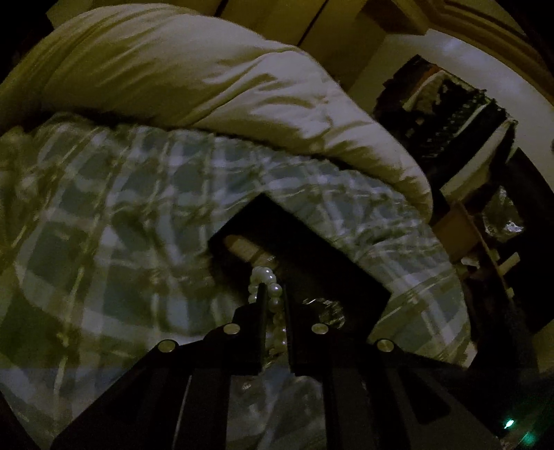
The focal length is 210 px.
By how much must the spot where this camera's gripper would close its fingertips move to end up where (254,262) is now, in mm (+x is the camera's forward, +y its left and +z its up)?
(67, 20, 7)

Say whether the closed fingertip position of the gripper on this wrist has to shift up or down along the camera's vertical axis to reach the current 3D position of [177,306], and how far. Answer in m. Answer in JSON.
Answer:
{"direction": "down", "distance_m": 0.037}

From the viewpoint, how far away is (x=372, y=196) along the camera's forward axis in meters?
0.44

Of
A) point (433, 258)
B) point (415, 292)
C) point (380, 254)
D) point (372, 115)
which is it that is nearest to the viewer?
point (415, 292)

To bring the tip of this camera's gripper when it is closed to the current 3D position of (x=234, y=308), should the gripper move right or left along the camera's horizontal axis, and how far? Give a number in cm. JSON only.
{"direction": "left", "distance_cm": 4.5}

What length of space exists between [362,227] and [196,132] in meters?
0.38

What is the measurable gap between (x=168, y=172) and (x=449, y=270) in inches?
23.66

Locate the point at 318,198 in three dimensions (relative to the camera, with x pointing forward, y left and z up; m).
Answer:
(0.329, -0.065, 0.054)

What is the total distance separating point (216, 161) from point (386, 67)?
9.015 feet

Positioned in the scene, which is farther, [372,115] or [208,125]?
[372,115]

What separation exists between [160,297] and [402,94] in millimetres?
2075

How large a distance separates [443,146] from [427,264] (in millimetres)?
1339

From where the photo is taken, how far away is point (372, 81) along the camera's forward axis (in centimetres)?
196.3

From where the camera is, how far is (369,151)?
0.49 m

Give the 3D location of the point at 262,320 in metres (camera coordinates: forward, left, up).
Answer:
(0.087, 0.006, -0.038)

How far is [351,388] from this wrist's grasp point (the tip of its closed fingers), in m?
0.09

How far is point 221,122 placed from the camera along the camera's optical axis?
1.361 feet

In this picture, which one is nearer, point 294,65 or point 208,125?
point 208,125

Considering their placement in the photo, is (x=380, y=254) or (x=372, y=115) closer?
(x=380, y=254)

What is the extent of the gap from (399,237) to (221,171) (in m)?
0.36

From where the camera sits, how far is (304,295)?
0.796ft

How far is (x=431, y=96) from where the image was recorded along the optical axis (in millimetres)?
1062

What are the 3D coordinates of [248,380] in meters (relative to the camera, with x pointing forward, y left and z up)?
(0.167, 0.027, -0.141)

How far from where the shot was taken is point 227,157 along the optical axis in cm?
37.7

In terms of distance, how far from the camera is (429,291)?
0.757 ft

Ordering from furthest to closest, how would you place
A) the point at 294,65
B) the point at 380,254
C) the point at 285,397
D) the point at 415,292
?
the point at 294,65
the point at 380,254
the point at 415,292
the point at 285,397

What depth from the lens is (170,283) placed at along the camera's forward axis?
0.641 feet
